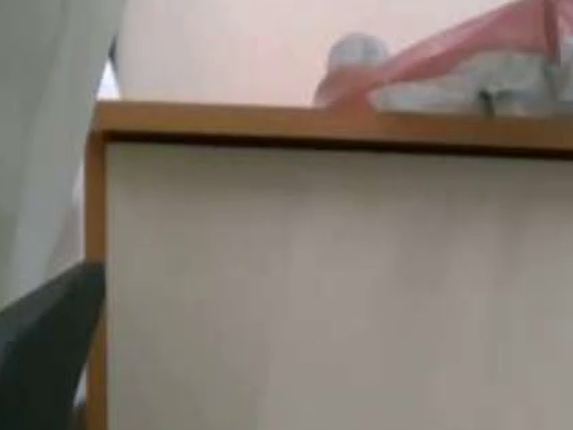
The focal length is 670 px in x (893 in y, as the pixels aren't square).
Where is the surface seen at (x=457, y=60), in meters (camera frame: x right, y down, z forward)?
(0.083, -0.056, 0.323)

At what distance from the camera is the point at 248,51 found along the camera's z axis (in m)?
0.707

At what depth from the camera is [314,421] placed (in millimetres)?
387

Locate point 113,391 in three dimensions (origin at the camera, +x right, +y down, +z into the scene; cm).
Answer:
(-10.3, 7.9, 39.9)

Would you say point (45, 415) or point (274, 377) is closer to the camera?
point (45, 415)

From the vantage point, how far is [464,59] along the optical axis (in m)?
0.321

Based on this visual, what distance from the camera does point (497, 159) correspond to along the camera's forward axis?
0.362 meters

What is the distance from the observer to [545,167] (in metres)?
0.359

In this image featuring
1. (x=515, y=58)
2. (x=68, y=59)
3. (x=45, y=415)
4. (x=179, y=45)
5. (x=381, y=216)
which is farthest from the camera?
(x=179, y=45)

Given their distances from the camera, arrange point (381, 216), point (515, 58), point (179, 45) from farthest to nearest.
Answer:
point (179, 45), point (381, 216), point (515, 58)

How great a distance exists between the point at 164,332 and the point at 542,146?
22.5cm

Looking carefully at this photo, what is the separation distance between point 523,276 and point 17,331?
31.9 centimetres

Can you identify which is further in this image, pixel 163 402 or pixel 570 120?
pixel 163 402

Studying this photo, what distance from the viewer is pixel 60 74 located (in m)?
0.241

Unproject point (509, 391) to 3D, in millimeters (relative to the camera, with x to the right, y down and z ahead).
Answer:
(128, 76, 372)

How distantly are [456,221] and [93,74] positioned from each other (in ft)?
0.690

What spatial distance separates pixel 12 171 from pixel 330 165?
17.3 centimetres

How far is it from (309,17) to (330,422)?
396 millimetres

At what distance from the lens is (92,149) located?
38.9 centimetres

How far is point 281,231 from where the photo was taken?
0.379 metres

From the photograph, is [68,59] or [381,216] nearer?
[68,59]

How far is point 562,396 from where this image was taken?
36.9 cm

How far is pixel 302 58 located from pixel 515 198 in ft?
1.226
